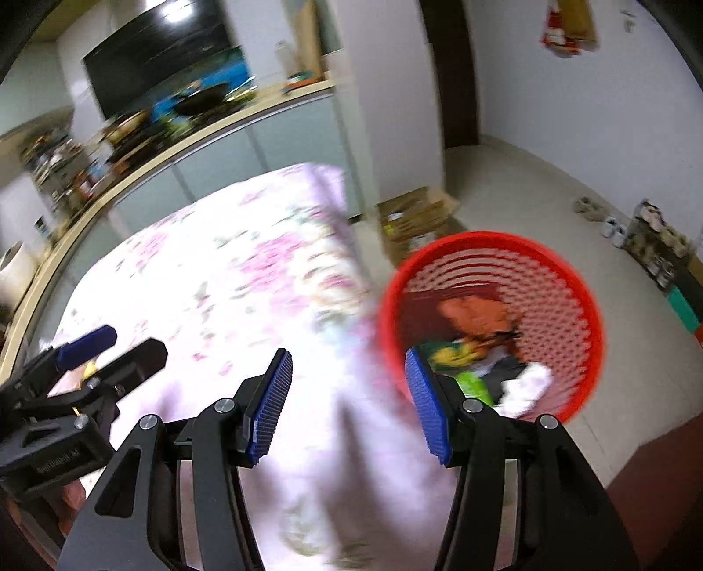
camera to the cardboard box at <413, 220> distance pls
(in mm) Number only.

990

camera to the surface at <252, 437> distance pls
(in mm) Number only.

67

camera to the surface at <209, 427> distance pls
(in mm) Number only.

63

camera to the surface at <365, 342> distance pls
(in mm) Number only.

195

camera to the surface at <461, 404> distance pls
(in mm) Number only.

75

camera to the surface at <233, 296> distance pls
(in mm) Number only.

252

